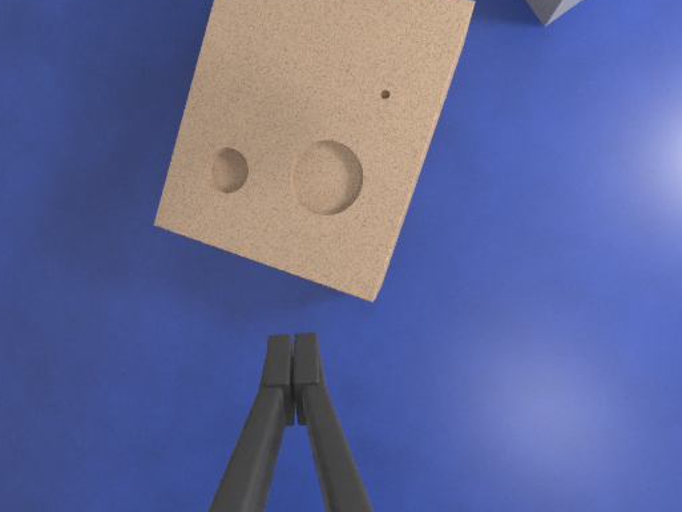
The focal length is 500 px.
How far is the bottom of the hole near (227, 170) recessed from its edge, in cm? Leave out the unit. 0.9
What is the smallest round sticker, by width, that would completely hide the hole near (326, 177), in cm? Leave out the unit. 4.9
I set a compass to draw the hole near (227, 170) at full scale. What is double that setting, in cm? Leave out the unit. 3.0
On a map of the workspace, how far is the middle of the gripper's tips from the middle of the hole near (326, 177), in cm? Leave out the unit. 7.1
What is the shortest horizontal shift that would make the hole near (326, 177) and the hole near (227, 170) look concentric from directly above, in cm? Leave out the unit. 6.8
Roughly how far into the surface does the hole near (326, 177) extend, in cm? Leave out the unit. 0.7
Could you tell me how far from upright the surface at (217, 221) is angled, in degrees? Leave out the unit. 90
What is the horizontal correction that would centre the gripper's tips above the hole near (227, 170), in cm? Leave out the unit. 11.6
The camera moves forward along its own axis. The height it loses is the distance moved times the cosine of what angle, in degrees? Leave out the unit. 10
